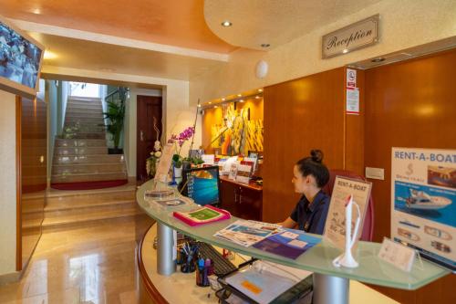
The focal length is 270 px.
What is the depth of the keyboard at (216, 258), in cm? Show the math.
Edges: (198, 242), (230, 273)
Physical size ~ 24.9 cm
Size in the image = sqrt((230 - 198)**2 + (273 - 242)**2) = 45 px
Distance = focal length * physical size / size in the image = 270 * 24.9 / 45 = 149.4 cm
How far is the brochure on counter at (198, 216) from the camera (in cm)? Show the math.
Edges: (172, 214), (231, 216)
Physical size ~ 29.1 cm
Size in the image = sqrt((231 - 172)**2 + (216 - 214)**2) = 59 px
Distance = focal length * physical size / size in the image = 270 * 29.1 / 59 = 133.2 cm
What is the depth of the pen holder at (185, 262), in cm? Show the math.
Edges: (184, 252), (184, 273)
Physical size ~ 11.2 cm
Size in the image = 273 - 252 = 21 px
Distance = focal length * physical size / size in the image = 270 * 11.2 / 21 = 144.0 cm
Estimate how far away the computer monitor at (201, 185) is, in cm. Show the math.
Edges: (178, 188), (219, 188)
Physical size ~ 30.1 cm
Size in the image = 219 - 178 = 41 px
Distance = focal length * physical size / size in the image = 270 * 30.1 / 41 = 198.2 cm
